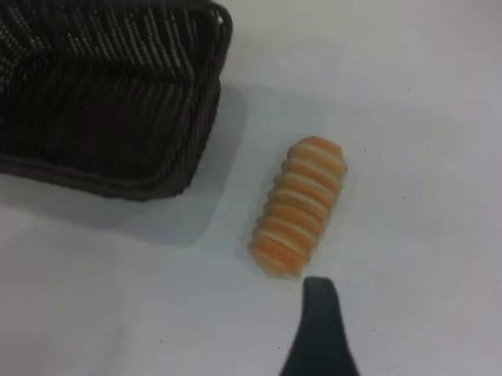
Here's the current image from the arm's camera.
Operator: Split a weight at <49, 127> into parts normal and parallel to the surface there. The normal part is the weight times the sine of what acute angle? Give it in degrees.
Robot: 88
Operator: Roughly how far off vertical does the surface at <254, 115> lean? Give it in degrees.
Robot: 90
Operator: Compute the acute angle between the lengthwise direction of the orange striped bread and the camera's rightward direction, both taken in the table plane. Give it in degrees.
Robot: 67
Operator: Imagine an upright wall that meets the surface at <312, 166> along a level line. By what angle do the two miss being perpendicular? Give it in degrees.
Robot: 10
